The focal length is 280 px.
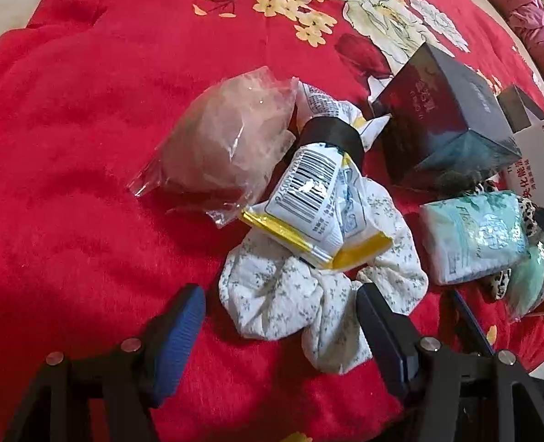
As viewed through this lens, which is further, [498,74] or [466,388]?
[498,74]

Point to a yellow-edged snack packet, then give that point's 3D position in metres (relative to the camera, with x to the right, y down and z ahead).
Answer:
(318,210), at (0.017, -0.004, 0.105)

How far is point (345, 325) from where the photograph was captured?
4.31 inches

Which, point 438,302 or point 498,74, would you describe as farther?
point 498,74

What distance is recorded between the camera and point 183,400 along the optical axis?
3.91 inches

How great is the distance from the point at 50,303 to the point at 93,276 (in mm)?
27

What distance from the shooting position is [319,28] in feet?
0.592

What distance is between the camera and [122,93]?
0.120 metres

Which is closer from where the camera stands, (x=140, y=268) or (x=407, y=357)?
(x=407, y=357)

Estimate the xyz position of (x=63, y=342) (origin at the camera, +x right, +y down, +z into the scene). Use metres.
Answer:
(-0.091, 0.053, 0.089)

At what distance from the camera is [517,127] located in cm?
24.2

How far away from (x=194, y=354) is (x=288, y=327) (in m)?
0.042

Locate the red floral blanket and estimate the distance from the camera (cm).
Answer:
(57, 151), 10.5 cm

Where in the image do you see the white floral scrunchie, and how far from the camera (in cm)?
(286, 298), 10.3 cm

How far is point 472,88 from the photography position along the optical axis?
0.436 feet

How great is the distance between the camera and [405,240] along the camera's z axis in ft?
0.457

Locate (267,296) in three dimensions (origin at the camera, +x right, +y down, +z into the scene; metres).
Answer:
(-0.002, 0.030, 0.108)

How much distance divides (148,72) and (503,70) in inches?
21.74

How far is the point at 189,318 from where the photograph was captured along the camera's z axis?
0.095 m

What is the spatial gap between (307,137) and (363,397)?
137mm
